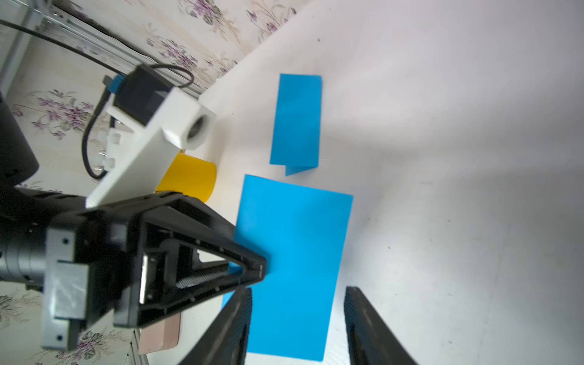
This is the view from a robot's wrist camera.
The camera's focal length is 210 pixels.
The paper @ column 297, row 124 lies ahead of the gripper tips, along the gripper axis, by 20.3cm.
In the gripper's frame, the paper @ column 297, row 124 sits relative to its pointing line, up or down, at 3.1cm up.
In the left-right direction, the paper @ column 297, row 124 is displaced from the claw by 0.2cm to the right.
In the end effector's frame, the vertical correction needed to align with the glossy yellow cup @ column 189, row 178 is 9.3cm down.
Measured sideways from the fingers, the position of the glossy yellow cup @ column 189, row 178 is 21.5cm to the left.
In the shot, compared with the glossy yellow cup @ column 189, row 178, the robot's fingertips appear lower.
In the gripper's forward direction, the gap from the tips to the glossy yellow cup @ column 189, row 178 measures 31.1cm.
